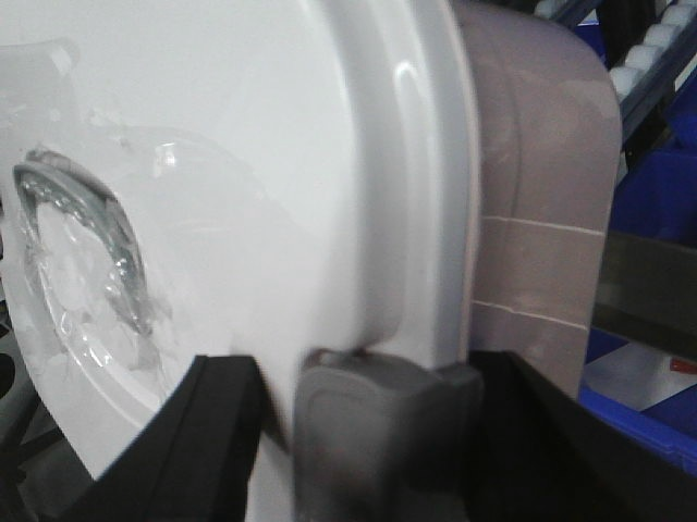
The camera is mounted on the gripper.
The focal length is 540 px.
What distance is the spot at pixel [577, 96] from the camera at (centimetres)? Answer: 10.4 cm
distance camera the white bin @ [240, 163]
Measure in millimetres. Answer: 101 mm
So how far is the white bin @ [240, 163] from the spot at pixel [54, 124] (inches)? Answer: 3.0 in
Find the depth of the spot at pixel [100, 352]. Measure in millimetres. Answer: 183 mm
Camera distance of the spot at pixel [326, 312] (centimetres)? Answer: 9.3 cm
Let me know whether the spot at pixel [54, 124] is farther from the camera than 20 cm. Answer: no
